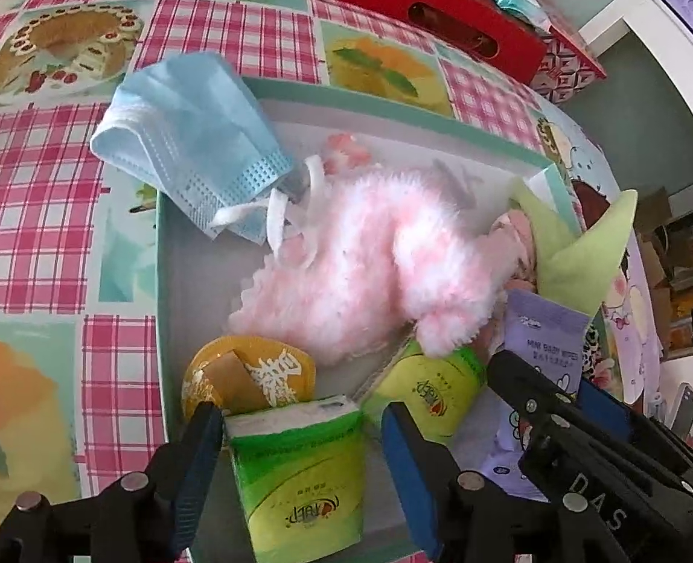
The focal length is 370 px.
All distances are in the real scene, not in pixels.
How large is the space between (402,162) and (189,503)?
8.63 inches

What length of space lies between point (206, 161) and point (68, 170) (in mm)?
84

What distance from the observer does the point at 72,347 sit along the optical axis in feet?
0.403

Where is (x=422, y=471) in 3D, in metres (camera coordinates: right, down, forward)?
(0.020, 0.046, 0.081)

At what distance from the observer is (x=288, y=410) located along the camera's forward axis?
123 millimetres

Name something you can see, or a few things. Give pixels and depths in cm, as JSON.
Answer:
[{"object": "blue face mask", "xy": [192, 137], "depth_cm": 13.2}, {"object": "yellow round packet", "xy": [241, 378], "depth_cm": 12.3}, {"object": "shallow teal-rimmed tray", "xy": [408, 110], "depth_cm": 21.2}, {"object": "green tissue pack", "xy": [303, 481], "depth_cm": 11.0}, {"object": "fluffy pink cloth", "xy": [361, 264], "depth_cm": 14.2}]

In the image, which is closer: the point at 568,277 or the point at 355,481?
the point at 355,481

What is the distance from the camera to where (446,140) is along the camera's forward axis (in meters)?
0.243

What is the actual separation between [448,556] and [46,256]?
0.188 m

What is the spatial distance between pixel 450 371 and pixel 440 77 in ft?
0.868

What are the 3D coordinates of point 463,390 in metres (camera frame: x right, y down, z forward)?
(0.057, 0.050, 0.165)

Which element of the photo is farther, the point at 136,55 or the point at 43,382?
the point at 136,55

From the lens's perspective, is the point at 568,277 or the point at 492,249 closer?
the point at 492,249

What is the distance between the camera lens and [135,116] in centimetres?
10.6

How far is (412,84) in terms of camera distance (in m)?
0.272

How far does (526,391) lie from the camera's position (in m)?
0.130

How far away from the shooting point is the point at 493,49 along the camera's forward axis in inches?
16.87

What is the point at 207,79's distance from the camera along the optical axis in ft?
0.452
